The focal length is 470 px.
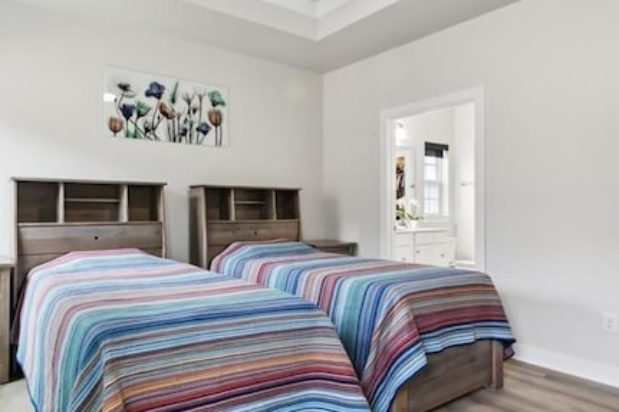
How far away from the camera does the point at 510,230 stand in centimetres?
366

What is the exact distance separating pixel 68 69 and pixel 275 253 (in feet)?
7.18

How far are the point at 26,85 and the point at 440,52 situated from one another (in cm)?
335

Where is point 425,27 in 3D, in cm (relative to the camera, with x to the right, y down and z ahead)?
(96, -149, 402)

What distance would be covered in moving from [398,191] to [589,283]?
12.3 feet

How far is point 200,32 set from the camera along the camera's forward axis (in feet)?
13.2

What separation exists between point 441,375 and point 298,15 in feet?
10.3

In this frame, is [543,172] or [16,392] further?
[543,172]

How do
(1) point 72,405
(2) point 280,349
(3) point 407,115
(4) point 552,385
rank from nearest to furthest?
(1) point 72,405, (2) point 280,349, (4) point 552,385, (3) point 407,115

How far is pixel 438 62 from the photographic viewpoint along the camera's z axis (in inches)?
163

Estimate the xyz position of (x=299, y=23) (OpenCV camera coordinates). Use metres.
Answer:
(-0.10, -1.61, 4.16)

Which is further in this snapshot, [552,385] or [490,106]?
[490,106]

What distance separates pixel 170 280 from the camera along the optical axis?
2401 millimetres

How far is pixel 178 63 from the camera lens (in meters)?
4.19

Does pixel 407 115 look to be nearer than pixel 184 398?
No

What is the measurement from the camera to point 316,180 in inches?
208

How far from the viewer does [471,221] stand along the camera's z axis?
785cm

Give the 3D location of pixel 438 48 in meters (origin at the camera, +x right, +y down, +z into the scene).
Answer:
(1.10, -1.36, 4.14)

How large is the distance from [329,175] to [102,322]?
12.7 feet

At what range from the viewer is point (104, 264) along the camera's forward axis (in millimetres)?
2851

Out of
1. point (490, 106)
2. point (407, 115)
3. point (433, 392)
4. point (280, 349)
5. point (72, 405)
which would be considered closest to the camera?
point (72, 405)

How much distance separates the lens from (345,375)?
194 cm

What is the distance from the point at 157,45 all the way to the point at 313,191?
2.22 meters
